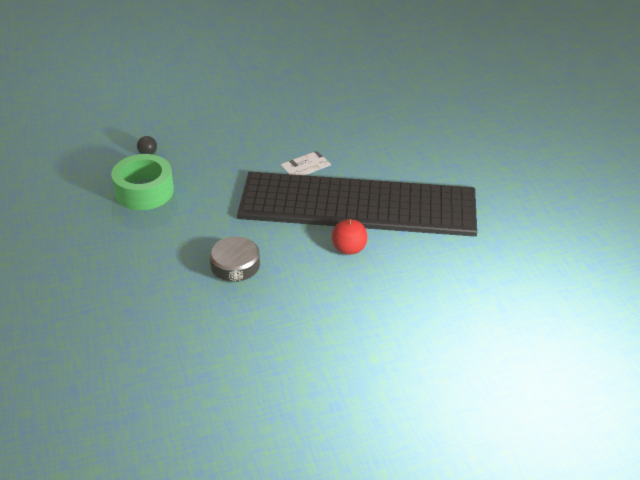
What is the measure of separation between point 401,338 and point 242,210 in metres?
0.402

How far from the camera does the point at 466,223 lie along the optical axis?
159.9 centimetres

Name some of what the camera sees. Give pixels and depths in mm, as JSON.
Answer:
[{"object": "keyboard", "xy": [359, 203], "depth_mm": 1638}, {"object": "can", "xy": [234, 259], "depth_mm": 1494}]

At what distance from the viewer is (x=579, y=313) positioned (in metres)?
1.459

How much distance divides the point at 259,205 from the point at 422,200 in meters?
0.301

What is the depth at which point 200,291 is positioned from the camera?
1.486 m

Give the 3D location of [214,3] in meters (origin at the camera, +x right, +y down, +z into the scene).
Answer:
(-0.267, -0.599, 2.255)

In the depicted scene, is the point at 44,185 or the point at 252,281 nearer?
the point at 252,281

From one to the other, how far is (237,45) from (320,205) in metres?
0.641

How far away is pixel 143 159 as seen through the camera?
168.0 centimetres

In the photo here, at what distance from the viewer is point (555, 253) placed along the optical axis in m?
1.567

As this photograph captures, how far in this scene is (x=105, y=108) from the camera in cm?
189.2

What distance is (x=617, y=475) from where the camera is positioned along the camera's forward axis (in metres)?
1.229

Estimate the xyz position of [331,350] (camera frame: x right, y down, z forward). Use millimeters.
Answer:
(18, 173, 1393)

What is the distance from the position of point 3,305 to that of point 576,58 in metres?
1.379

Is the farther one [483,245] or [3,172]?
[3,172]

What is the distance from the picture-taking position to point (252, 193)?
1656 mm

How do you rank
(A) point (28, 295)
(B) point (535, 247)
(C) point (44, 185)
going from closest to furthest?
(A) point (28, 295)
(B) point (535, 247)
(C) point (44, 185)
